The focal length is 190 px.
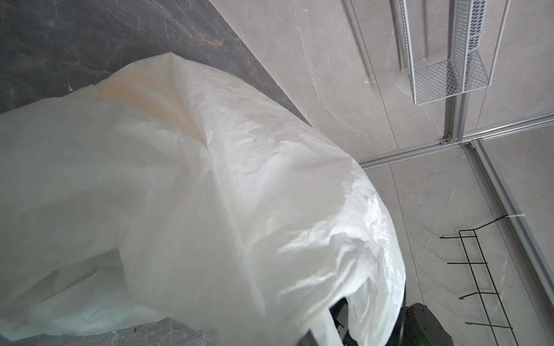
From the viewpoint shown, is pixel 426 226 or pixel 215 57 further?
pixel 426 226

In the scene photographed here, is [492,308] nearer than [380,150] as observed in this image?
Yes

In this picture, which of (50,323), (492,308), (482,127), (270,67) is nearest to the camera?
(50,323)

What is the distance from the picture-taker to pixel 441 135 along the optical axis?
2.506 feet

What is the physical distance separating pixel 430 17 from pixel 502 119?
0.544 m

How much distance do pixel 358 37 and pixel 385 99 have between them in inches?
9.13

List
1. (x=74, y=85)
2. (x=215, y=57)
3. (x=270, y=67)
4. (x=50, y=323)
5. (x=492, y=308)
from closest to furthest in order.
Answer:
(x=50, y=323) < (x=74, y=85) < (x=215, y=57) < (x=270, y=67) < (x=492, y=308)

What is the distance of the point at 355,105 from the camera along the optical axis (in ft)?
2.083

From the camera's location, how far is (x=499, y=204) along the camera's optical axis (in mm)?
646

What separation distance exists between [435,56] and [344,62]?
0.708 feet

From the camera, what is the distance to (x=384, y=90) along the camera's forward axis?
581 millimetres

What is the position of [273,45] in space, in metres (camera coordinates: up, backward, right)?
(0.270, -0.470, -0.007)

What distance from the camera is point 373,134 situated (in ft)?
2.502

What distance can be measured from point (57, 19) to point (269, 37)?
36.5cm

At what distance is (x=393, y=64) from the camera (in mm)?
510

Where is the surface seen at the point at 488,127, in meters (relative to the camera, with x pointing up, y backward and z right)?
(0.128, -0.700, 0.767)

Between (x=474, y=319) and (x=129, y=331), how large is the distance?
90.2 cm

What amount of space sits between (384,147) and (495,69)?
0.386m

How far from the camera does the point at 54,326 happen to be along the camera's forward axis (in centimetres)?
13.0

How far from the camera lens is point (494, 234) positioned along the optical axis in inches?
24.74

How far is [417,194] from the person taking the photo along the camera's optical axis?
2.593 ft

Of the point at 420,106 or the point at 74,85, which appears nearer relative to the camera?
the point at 74,85

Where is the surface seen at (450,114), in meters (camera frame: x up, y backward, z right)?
(0.159, -0.658, 0.591)
